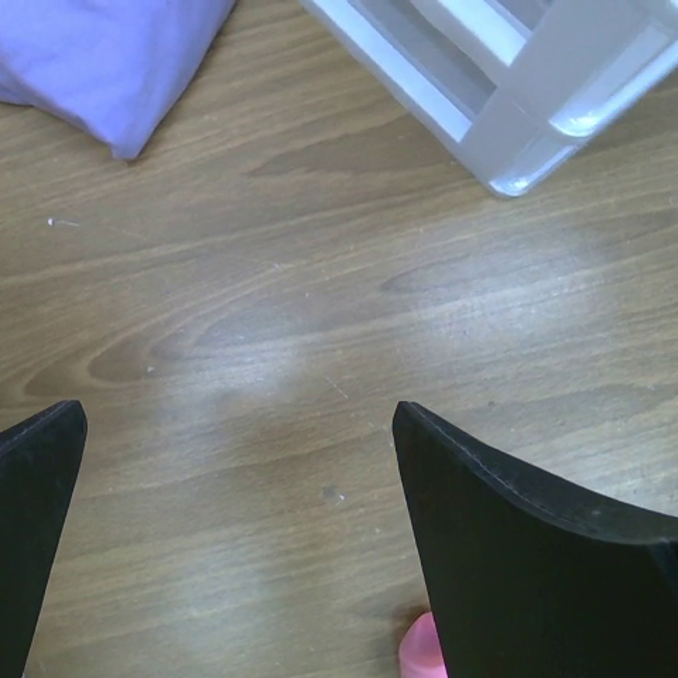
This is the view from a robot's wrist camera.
The gap between the jaw tips and the purple cloth at (105, 64) is about 19.2 cm.
From the end effector fingertips to the pink-capped glue bottle at (421, 643) it is 16.4 cm.
